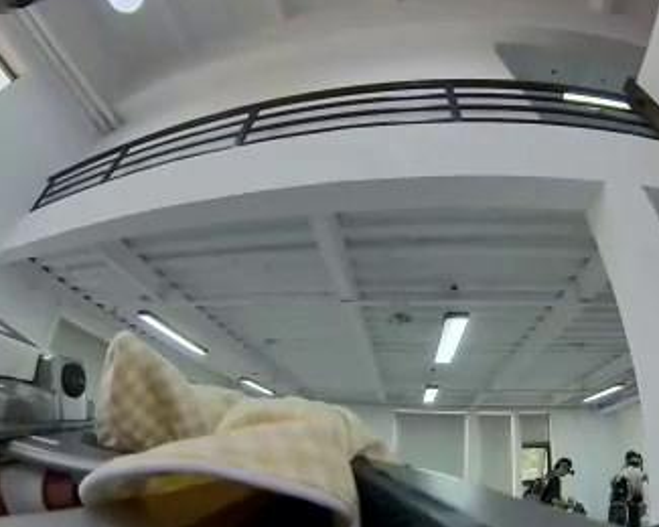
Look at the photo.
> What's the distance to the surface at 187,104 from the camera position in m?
3.49
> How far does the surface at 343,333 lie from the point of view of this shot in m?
3.54
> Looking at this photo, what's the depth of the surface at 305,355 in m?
4.36
